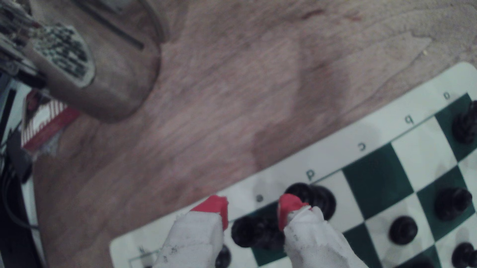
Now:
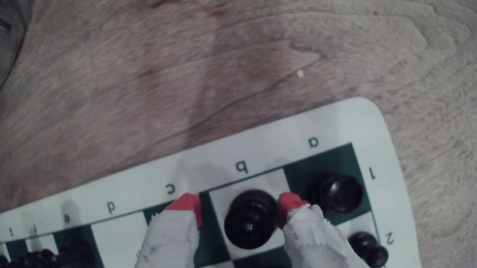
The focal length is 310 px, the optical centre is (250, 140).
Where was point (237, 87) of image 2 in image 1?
[390, 67]
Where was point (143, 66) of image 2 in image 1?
[314, 62]
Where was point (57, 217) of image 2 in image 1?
[247, 201]
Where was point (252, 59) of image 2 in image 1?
[393, 47]
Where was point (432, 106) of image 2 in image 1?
out of view
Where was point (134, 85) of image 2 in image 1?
[311, 76]
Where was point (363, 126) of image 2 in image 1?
[470, 81]
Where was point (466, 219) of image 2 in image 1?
out of view
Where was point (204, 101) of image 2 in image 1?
[371, 79]
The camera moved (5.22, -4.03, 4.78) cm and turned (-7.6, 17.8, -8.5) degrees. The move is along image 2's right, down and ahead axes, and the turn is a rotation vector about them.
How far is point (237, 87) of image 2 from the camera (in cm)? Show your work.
Same point in image 1: (390, 67)
Lens distortion: too large to triangulate
Depth by eye ~ 15.9 cm
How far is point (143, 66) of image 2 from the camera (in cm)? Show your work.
Same point in image 1: (314, 62)
Lens distortion: too large to triangulate
Depth by eye ~ 16.4 cm
